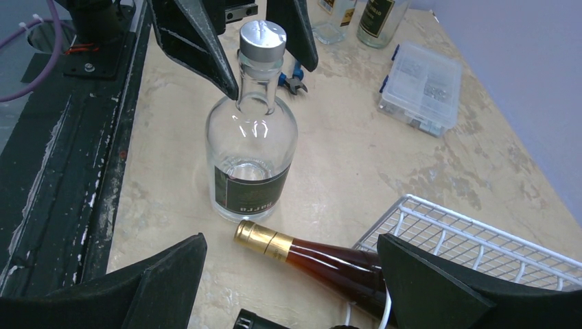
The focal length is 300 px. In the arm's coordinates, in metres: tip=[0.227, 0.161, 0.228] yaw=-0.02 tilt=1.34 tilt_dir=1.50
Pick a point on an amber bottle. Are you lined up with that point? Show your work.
Amber bottle: pixel (344, 267)
Spot straight below the gripper: (251, 313)
Error right in the picture: about 0.089 m
Error up in the picture: about 0.037 m
Picture right, in the arm's axes = (cos(yaw), sin(yaw)) = (cos(-0.02), sin(-0.02)) = (1.000, -0.020)
Picture up, in the arm's axes = (-sin(yaw), cos(yaw)) = (0.020, 1.000)
Move = error right * picture right + error up * picture up = 0.089 * (1.000, -0.020) + 0.037 * (0.020, 1.000) = (0.090, 0.035) m
Target = tip + move = (0.227, 0.161) + (0.090, 0.035) = (0.317, 0.196) m
Distance to move = sqrt(0.090^2 + 0.035^2) = 0.097 m
Lined up (within 0.02 m)? 0.097 >= 0.02, so no
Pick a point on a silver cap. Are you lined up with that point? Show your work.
Silver cap: pixel (263, 35)
Spot straight below the gripper: (251, 313)
Error right in the picture: about -0.023 m (measured parallel to the ground, though from here the point appears right of the landing spot)
Error up in the picture: about 0.140 m
Picture right, in the arm's axes = (cos(yaw), sin(yaw)) = (cos(-0.02), sin(-0.02)) = (1.000, -0.020)
Picture up, in the arm's axes = (-sin(yaw), cos(yaw)) = (0.020, 1.000)
Move = error right * picture right + error up * picture up = -0.023 * (1.000, -0.020) + 0.140 * (0.020, 1.000) = (-0.020, 0.140) m
Target = tip + move = (0.227, 0.161) + (-0.020, 0.140) = (0.207, 0.301) m
Distance to move = sqrt((-0.020)^2 + 0.140^2) = 0.141 m
Lined up (within 0.02 m)? 0.141 >= 0.02, so no
